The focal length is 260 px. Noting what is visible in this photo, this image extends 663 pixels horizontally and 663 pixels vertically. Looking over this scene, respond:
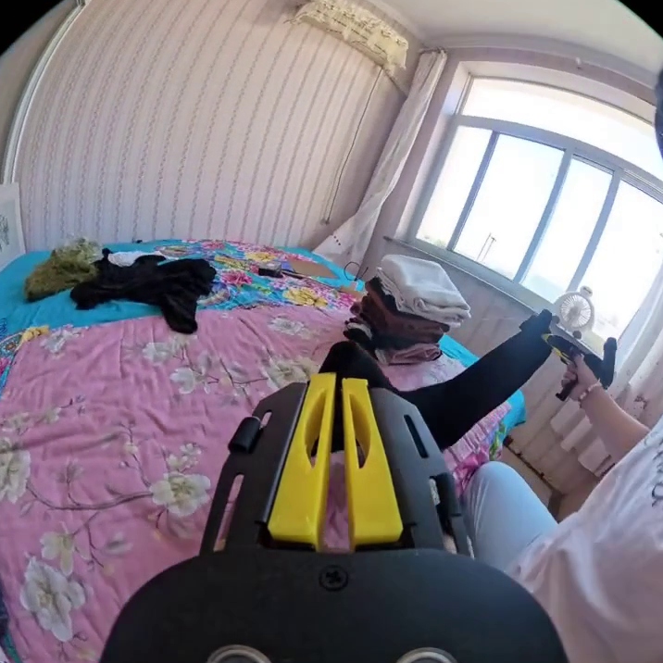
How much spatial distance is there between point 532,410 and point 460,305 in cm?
123.1

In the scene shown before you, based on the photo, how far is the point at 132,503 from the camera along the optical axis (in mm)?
273

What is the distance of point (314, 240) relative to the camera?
2341 millimetres

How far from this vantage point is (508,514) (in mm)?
397

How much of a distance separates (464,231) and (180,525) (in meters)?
2.377

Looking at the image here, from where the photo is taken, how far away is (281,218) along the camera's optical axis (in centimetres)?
205.9

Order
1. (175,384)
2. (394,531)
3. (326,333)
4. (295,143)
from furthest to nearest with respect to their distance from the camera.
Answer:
(295,143)
(326,333)
(175,384)
(394,531)

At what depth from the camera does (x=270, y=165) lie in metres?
1.755

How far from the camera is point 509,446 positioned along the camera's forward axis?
58.81 inches

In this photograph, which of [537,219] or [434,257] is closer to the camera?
[537,219]

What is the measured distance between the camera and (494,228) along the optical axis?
1721 mm

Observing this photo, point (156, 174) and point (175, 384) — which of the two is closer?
point (175, 384)

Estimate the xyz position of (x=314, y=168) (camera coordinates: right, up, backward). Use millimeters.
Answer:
(-150, 1341, -1944)

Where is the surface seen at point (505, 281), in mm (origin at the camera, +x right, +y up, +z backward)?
(1254, 406, -1656)

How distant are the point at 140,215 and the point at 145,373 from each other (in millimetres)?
1514

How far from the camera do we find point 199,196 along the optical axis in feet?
5.258

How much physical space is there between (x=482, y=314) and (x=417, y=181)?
1246 millimetres

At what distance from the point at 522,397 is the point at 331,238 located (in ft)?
6.132

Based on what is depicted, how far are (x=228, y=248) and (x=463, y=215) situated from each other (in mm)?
1802

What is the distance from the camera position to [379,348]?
90.7 cm

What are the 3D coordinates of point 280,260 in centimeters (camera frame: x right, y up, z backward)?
(-33.8, 47.2, -169.9)

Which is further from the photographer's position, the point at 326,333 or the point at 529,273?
the point at 529,273

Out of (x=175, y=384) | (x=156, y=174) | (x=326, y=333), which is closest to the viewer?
(x=175, y=384)
